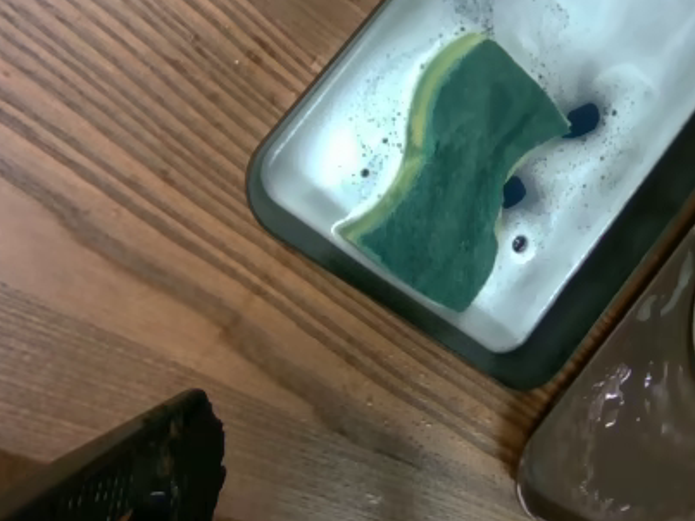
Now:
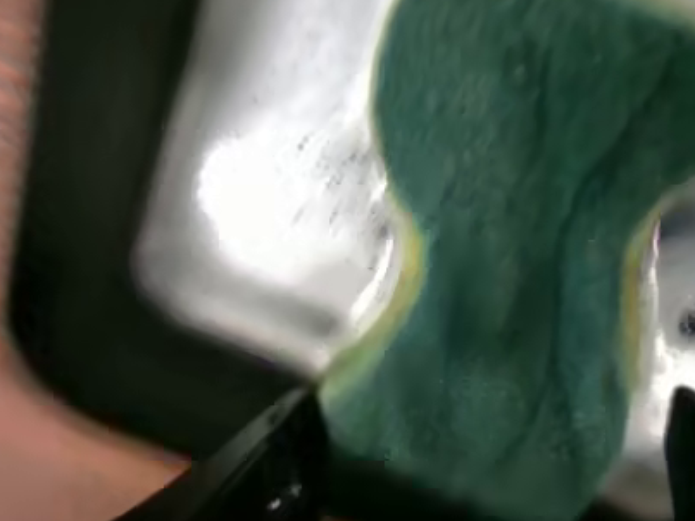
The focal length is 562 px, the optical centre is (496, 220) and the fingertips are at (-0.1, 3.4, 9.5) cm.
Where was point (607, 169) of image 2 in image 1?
[510, 137]
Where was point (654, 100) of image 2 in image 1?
[531, 113]
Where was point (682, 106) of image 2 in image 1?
[539, 118]
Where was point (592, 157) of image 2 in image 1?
[507, 130]
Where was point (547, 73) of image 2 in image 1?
[503, 94]
